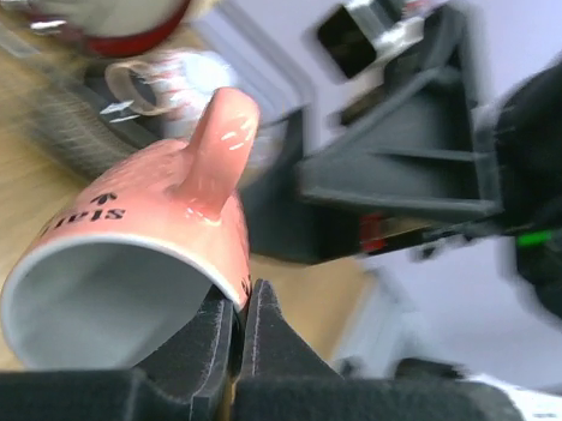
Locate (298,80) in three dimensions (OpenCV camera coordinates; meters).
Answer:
(0.024, -0.180, 0.665)

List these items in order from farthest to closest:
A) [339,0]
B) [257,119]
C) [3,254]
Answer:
[339,0] > [3,254] > [257,119]

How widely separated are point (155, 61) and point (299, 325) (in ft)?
1.076

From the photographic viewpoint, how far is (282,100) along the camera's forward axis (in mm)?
661

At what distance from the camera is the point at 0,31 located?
419mm

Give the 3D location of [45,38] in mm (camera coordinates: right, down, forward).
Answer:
(-228, -166, 451)

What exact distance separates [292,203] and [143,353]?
14.6 cm

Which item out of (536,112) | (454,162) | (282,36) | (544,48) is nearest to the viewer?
(454,162)

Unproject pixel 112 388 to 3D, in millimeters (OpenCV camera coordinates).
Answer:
(-13, 14, 35)

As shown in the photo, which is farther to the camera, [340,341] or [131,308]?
[340,341]

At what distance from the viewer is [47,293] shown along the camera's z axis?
133mm

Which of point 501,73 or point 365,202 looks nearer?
point 365,202

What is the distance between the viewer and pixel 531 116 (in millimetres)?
246

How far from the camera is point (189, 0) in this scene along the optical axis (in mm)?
422

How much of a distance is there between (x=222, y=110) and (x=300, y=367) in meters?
0.068

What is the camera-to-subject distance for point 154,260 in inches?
6.30

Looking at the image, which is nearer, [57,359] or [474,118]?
[57,359]

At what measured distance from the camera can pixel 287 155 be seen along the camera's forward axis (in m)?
0.289

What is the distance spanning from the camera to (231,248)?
0.126 metres

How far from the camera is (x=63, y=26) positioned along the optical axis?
1.431 feet

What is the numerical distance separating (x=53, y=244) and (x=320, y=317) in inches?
19.69

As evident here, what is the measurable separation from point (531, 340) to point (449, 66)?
0.598 metres

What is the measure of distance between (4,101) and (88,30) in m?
0.107
